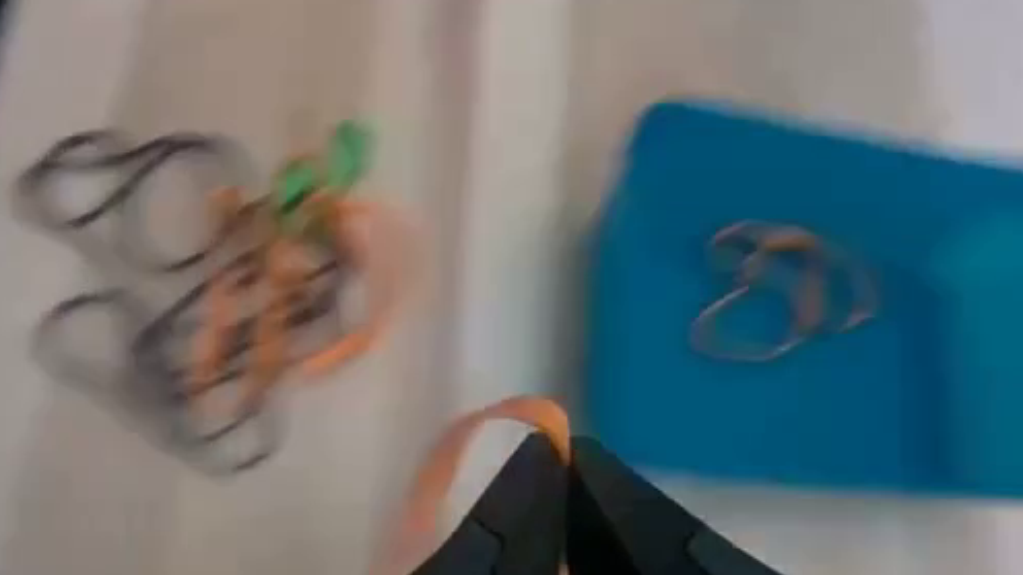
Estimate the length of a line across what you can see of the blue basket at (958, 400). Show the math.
Physical size: about 13.3 cm
Edge pixels: (855, 488), (888, 147)
Size in the image = sqrt((888 - 855)^2 + (488 - 147)^2) = 343 px
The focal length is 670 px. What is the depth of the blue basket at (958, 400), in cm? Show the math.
Distance from the camera = focal length * physical size / size in the image = 670 * 13.3 / 343 = 26.0 cm
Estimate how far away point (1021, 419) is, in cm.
26.6
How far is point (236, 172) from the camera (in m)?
0.257
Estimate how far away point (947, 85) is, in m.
0.343
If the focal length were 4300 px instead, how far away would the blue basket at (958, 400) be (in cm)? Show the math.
Distance from the camera = focal length * physical size / size in the image = 4300 * 13.3 / 343 = 166.7 cm
